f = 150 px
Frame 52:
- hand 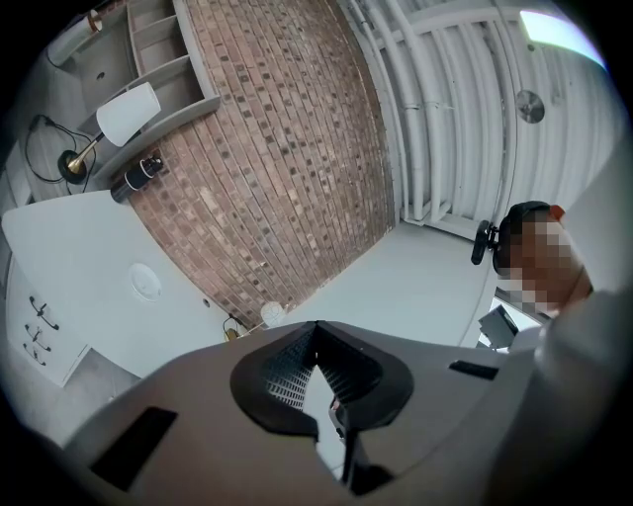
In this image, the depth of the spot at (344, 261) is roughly 133.2 cm.
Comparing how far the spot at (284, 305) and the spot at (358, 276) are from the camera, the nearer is the spot at (284, 305).
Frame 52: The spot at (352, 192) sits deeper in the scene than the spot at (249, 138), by 49.2 cm.
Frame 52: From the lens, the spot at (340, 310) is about 112.2 cm away.
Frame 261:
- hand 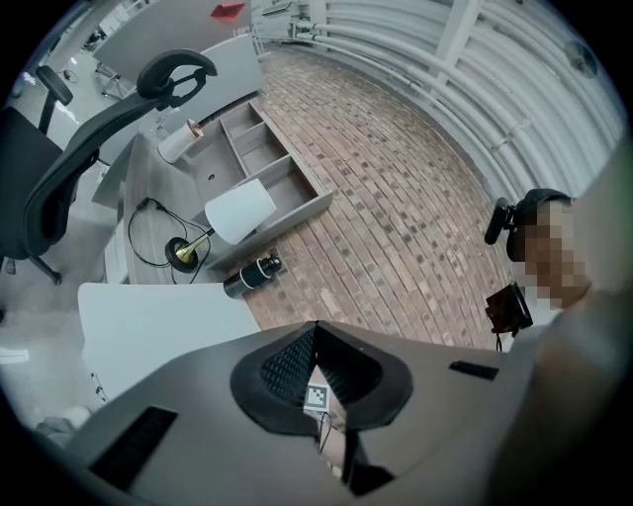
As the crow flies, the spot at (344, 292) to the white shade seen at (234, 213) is 51.3 cm.
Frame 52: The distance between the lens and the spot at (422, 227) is 155.0 cm.
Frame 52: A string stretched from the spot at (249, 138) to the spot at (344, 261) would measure 114.2 cm.
